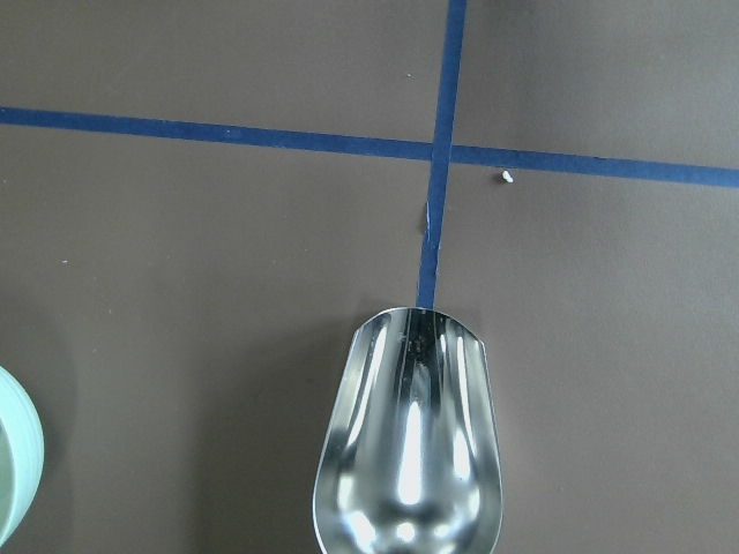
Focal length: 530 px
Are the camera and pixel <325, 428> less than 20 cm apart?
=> Nope.
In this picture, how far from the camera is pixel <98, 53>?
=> Judging by eye, pixel <98, 53> is 31.1 cm from the camera.
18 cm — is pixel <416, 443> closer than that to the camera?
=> Nope.
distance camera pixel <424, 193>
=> From the lens, pixel <424, 193> is about 30.5 cm away.
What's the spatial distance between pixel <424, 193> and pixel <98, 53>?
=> The distance of pixel <424, 193> from pixel <98, 53> is about 20.7 cm.
